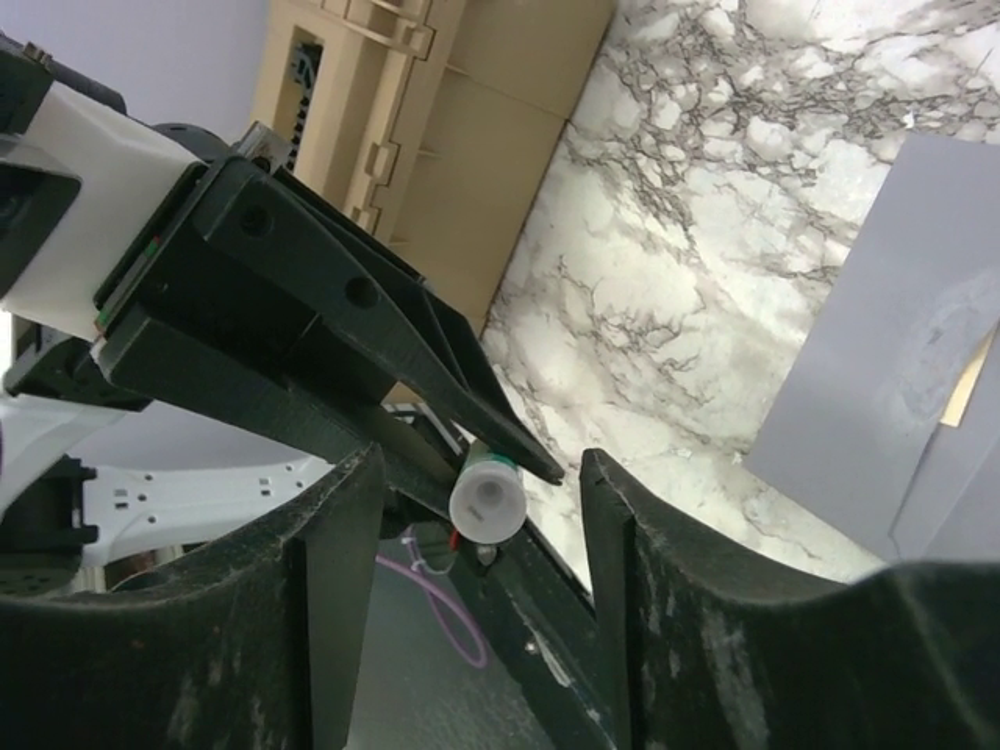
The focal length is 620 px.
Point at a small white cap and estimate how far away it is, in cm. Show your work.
Location: (488, 508)
Edge pixels: (487, 460), (487, 542)
Size in pixels = 542 - 460 = 82 px
Real size ≈ 2.2 cm
Depth = focal length · real size / size in pixels = 620 · 2.2 / 82 = 16.6 cm
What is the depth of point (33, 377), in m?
0.257
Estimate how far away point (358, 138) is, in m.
0.445
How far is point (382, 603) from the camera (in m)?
0.777
